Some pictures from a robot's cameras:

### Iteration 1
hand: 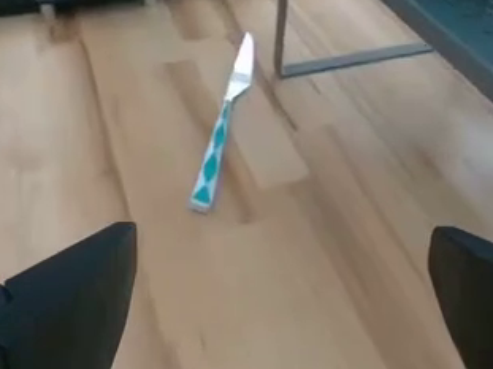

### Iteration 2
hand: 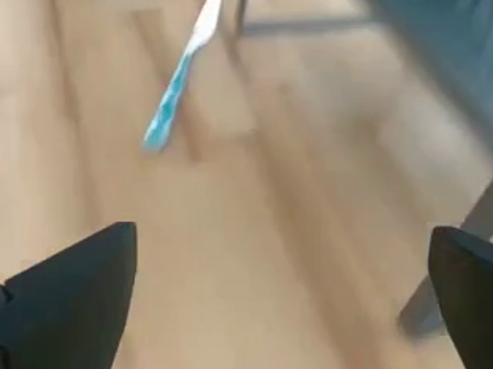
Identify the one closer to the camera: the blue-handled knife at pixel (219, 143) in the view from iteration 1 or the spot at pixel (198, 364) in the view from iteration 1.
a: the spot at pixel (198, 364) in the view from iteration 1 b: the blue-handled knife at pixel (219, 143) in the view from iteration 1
a
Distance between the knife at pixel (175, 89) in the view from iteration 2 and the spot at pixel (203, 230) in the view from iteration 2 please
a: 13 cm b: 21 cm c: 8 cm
a
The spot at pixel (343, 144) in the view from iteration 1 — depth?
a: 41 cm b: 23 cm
a
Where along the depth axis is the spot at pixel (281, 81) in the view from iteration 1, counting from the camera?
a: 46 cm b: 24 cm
a
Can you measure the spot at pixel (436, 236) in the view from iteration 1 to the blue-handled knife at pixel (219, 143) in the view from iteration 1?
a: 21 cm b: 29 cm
b
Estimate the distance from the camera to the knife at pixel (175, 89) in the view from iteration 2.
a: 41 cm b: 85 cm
a
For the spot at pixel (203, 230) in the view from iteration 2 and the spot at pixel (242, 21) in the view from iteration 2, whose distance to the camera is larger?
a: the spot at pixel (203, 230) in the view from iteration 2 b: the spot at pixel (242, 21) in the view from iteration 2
b
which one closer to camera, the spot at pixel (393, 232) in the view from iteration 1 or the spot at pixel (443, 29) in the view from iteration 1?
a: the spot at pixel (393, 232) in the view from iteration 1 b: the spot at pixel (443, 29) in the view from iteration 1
b
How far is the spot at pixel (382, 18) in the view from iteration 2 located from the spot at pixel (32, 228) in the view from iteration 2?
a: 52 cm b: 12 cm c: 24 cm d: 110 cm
c
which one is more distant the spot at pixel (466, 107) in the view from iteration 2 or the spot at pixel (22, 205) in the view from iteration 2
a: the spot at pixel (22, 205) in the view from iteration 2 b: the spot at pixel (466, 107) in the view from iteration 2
a
